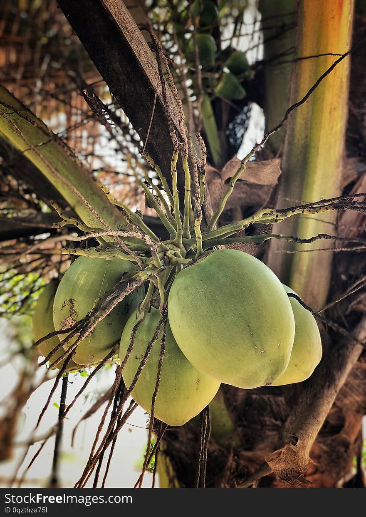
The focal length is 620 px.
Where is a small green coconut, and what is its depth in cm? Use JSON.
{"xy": [173, 377], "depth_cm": 104.5}
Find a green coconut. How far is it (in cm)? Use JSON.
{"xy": [232, 318], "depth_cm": 94.5}
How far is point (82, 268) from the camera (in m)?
1.17
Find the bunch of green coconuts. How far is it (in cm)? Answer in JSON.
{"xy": [196, 329], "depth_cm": 95.6}
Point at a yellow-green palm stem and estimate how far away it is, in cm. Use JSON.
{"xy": [176, 200], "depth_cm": 103.0}
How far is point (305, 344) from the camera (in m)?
1.10
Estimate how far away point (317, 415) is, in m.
1.39
